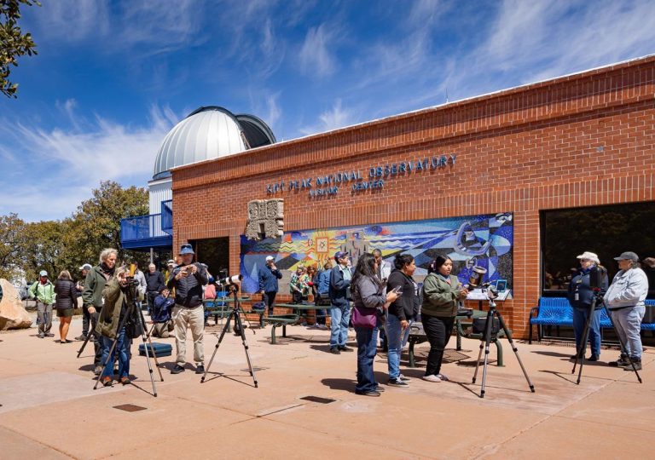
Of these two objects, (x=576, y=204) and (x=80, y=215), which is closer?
(x=576, y=204)

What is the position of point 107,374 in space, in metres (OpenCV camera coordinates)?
(-2.93, 1.93, 7.84)

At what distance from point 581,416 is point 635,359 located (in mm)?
3301

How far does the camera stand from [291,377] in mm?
8289

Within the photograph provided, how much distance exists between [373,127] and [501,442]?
35.8 feet

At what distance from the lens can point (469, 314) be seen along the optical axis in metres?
10.2

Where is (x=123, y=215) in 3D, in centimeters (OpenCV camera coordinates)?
(-1387, -96, 3994)

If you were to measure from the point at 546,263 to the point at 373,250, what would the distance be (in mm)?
3686

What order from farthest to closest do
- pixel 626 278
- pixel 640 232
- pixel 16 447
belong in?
pixel 640 232, pixel 626 278, pixel 16 447

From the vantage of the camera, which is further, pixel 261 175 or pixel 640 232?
pixel 261 175

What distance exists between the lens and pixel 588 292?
9.40 meters

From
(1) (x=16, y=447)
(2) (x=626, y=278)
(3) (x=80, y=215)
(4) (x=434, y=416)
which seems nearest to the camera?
(1) (x=16, y=447)

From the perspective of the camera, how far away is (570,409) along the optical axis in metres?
6.41

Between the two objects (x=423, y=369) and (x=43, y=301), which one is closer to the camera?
(x=423, y=369)

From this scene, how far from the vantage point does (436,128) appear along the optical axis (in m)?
13.8

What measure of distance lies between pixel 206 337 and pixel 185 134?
859 inches

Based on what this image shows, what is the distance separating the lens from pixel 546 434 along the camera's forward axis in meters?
5.41

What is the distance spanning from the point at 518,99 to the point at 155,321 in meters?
9.17

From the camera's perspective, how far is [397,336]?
25.7 feet

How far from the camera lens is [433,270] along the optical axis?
816 cm

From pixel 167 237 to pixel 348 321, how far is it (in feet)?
54.0

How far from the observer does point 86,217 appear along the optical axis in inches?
1566

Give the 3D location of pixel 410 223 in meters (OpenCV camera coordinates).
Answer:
(2.01, -0.15, 14.19)
